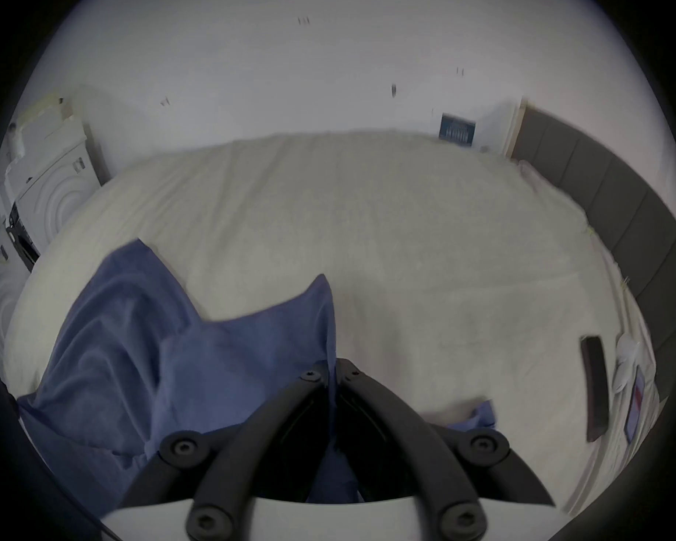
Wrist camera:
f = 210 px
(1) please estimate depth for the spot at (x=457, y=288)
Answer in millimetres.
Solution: Roughly 204 mm
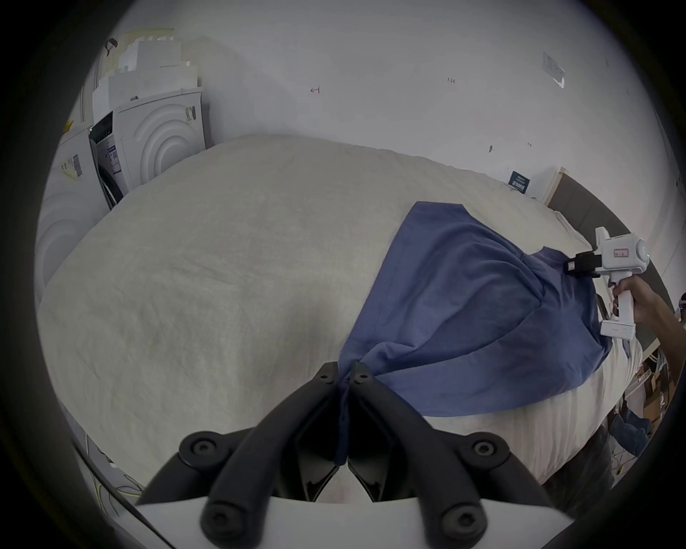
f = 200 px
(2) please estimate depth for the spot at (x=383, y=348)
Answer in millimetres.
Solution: Roughly 168 mm
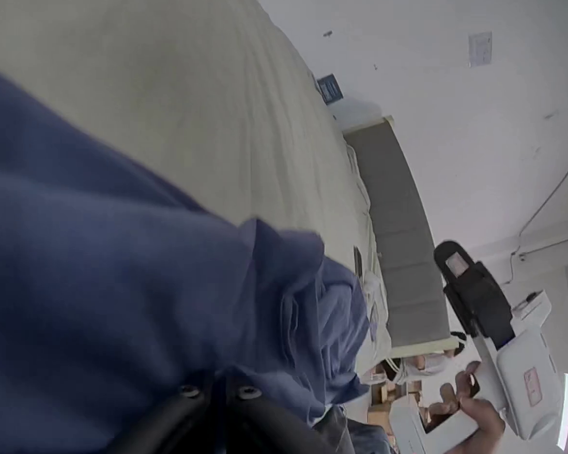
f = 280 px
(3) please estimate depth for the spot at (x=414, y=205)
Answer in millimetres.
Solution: Roughly 1215 mm
